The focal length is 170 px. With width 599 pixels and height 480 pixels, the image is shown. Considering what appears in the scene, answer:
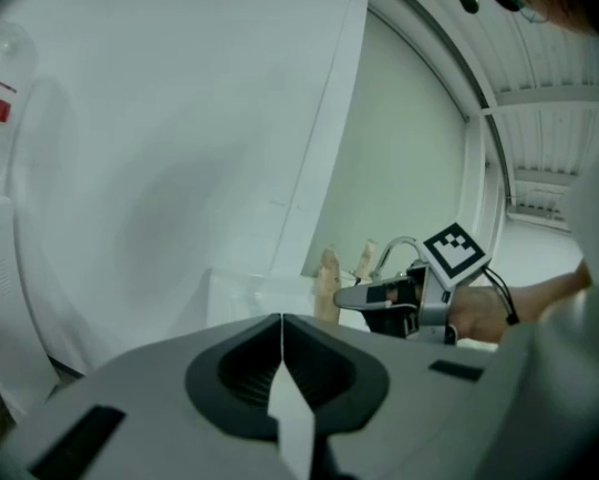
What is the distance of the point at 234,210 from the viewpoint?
15.16 inches

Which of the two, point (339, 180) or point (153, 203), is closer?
point (153, 203)

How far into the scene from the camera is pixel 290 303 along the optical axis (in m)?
0.430

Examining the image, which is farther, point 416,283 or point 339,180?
point 339,180

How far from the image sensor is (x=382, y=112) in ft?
2.219

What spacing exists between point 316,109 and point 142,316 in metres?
0.781

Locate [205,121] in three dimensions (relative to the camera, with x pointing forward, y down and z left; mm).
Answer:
(304, -281, 218)

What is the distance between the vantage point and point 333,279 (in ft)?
0.815

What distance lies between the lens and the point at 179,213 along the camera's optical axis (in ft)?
1.103

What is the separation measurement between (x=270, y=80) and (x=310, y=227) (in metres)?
0.423

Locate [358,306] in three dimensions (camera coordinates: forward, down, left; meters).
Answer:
(0.194, 0.081, -0.072)

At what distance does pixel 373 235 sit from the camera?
0.803 meters

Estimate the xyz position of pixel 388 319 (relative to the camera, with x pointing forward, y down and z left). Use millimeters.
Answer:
(179, 95, -106)

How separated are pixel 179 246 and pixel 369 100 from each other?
0.979 meters

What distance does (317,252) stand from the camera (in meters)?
0.687

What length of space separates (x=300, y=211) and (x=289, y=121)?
244mm

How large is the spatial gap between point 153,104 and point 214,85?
15.8cm

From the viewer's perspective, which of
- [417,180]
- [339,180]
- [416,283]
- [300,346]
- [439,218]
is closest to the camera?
[300,346]

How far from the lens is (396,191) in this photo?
81.1cm

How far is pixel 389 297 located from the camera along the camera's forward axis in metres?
0.177

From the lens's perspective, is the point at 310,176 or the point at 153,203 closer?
the point at 153,203

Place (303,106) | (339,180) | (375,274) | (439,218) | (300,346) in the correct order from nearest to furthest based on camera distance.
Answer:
(300,346), (303,106), (375,274), (339,180), (439,218)

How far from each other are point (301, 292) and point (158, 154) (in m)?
0.520
